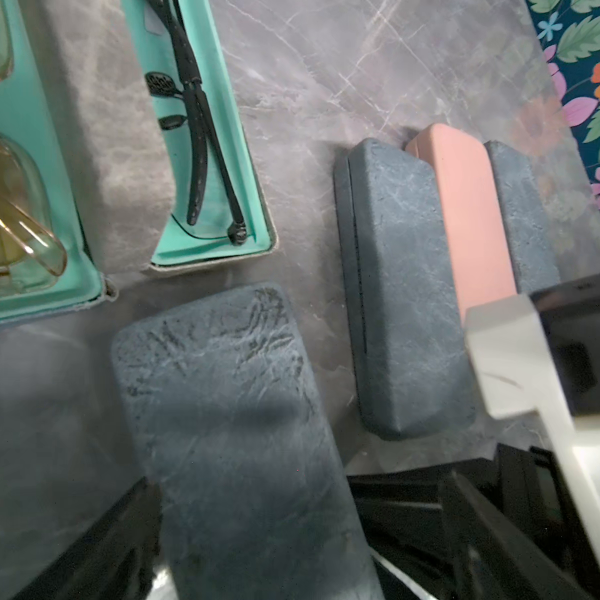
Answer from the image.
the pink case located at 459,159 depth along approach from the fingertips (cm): 20.2
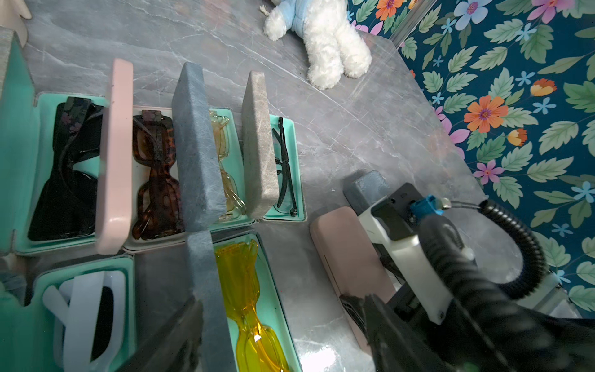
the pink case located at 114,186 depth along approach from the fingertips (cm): 7.2
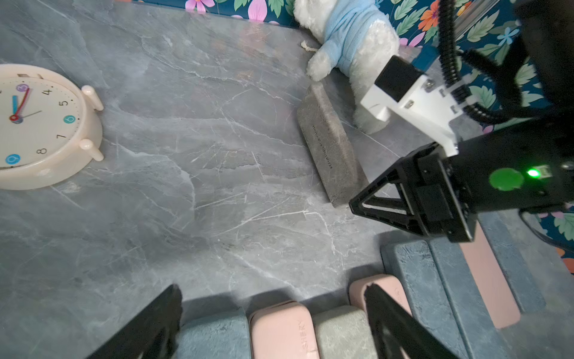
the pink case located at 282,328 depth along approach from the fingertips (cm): 5.7
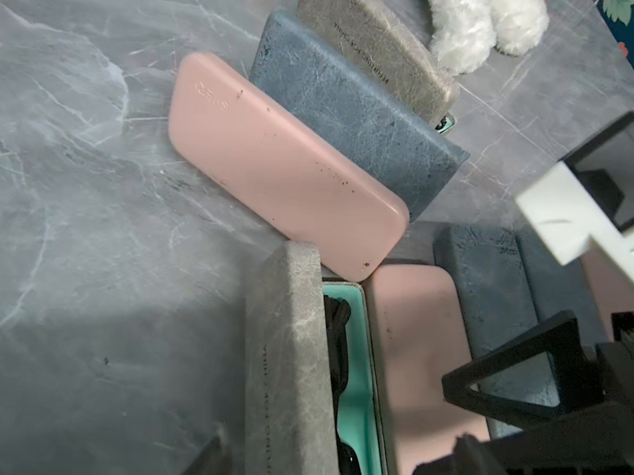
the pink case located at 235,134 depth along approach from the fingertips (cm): 16.7
